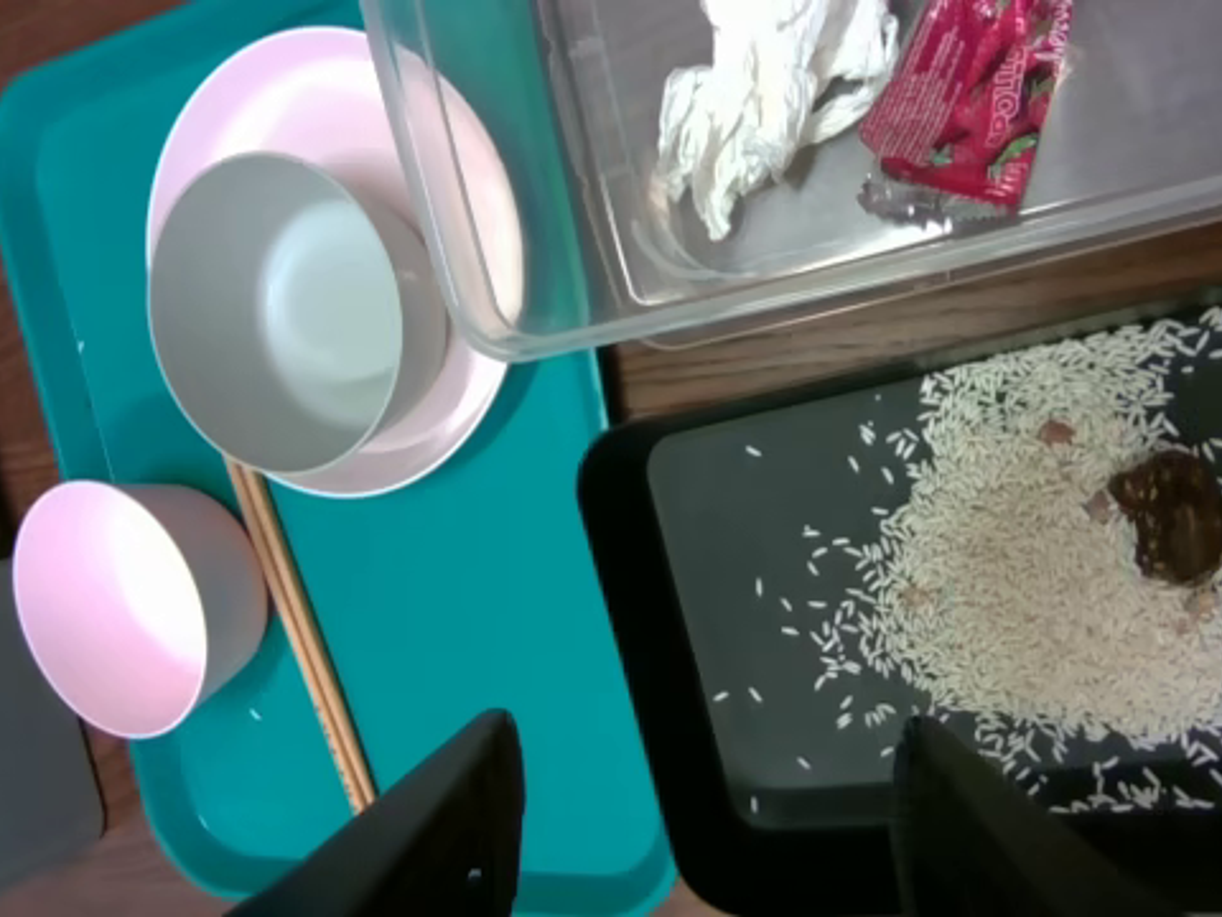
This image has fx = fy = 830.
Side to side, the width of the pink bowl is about 0.118 m.
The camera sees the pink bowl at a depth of 0.412 m.
